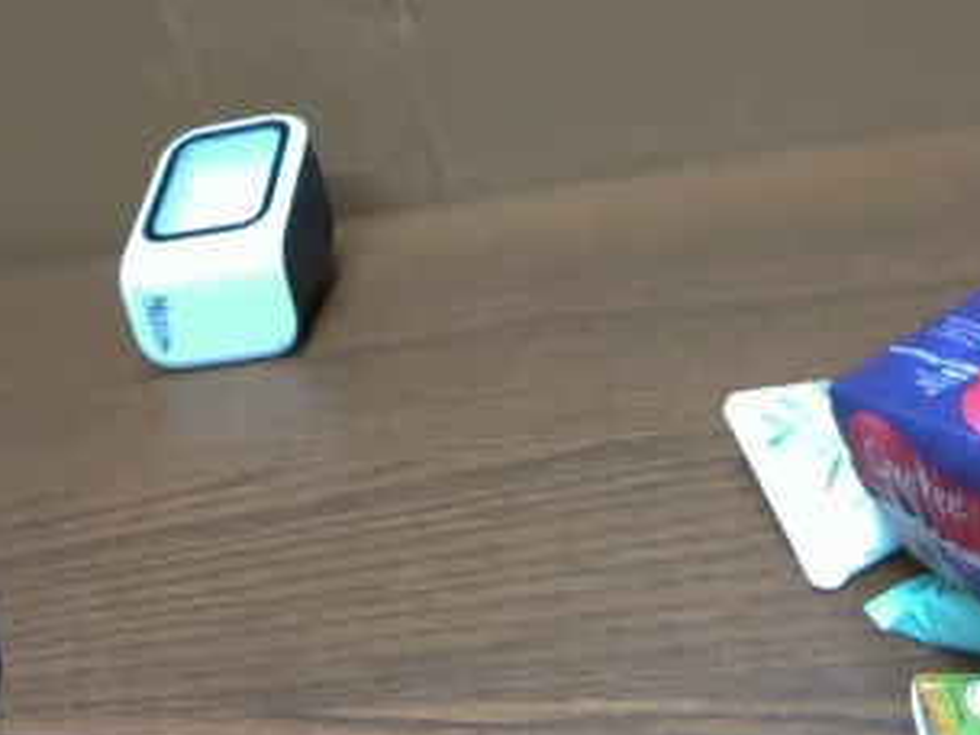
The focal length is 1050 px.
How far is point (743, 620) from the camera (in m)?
0.319
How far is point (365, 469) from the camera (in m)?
0.433
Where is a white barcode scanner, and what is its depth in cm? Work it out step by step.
Pixel: (224, 240)
Edge pixels: (122, 258), (333, 228)
Apparent size = sqrt((333 - 122)^2 + (258 - 228)^2) = 213 px
Real size ≈ 11.3 cm
Depth = focal length * real size / apparent size = 1050 * 11.3 / 213 = 55.7 cm
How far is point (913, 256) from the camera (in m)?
0.479
